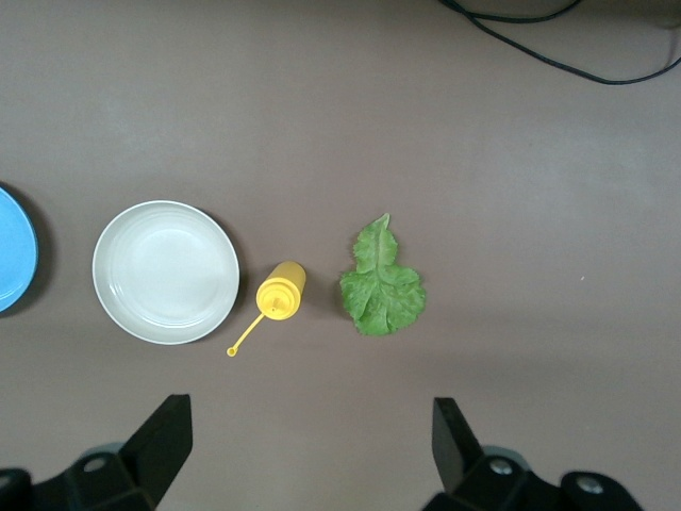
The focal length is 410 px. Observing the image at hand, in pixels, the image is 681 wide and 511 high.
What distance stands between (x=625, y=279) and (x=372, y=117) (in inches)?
17.11

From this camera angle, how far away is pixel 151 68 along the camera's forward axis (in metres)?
0.545

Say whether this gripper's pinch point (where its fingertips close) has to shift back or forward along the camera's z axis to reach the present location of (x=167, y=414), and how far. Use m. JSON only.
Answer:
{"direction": "back", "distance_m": 0.032}

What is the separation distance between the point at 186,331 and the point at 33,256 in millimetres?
231

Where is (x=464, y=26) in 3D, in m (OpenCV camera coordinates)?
(0.162, -0.310, 0.547)

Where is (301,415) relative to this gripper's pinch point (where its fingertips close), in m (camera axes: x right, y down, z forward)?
(-0.051, 0.177, 0.450)

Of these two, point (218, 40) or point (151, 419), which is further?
point (218, 40)

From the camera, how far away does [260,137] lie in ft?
1.838

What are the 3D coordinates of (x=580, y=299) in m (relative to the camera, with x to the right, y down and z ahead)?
(0.347, 0.062, 0.599)

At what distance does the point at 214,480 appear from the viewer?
2.050 ft

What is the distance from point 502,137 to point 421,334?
0.300 meters

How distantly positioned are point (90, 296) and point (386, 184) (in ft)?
1.476

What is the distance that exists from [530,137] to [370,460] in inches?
20.72

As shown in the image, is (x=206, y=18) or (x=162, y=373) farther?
(x=162, y=373)

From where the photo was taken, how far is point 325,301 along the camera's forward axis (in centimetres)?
59.3

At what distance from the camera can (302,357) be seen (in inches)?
23.72

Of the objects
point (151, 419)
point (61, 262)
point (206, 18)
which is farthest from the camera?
point (61, 262)

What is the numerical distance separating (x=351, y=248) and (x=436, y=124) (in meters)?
0.207

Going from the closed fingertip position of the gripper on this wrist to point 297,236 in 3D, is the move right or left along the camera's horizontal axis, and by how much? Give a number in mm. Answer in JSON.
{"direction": "left", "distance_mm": 54}

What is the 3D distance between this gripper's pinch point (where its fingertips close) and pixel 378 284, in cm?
41.5

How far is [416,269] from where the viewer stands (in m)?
0.590

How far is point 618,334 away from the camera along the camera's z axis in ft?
1.991

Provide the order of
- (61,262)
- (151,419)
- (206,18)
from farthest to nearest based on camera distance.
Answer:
(61,262) > (206,18) > (151,419)

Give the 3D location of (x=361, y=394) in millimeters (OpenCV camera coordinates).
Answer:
(27, 204, 612)

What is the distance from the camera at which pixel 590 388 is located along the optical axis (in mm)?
617

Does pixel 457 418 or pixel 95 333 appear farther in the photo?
pixel 95 333

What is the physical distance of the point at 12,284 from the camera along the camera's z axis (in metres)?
0.559
